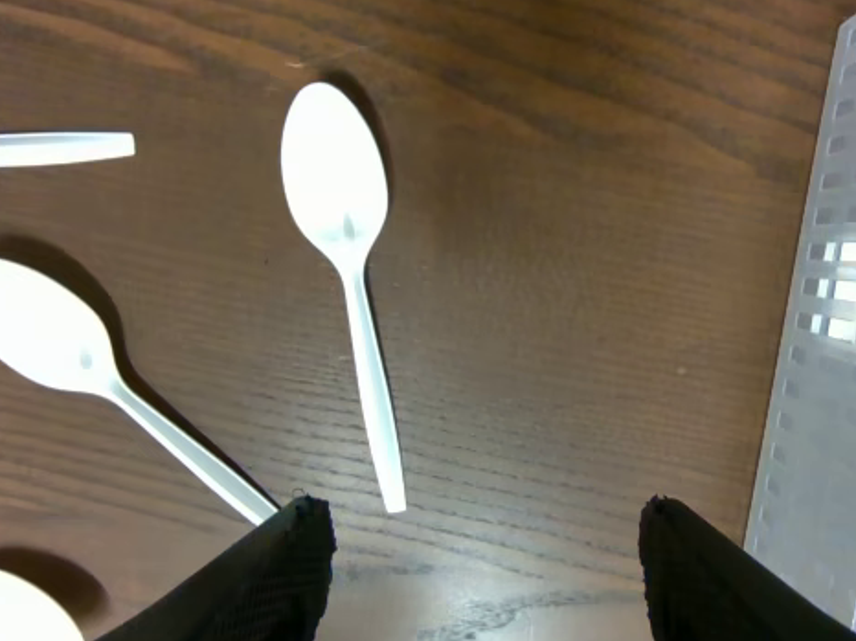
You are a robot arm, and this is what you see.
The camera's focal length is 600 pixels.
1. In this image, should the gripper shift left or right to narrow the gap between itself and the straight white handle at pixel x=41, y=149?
left
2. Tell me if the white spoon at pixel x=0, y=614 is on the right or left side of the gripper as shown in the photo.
left
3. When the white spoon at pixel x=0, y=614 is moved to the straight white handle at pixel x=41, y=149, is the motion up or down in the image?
up
